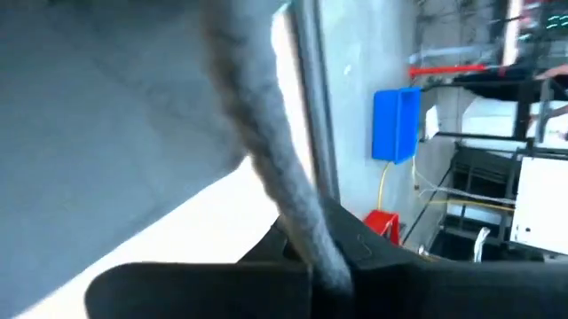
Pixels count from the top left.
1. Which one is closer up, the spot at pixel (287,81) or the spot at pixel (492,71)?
The spot at pixel (287,81).
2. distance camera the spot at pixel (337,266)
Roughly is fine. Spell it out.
Six centimetres.
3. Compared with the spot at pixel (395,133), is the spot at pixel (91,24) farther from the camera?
No.
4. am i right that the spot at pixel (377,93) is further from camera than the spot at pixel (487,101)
No.
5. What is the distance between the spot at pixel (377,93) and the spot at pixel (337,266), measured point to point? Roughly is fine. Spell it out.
Two hundred thirty-four centimetres.
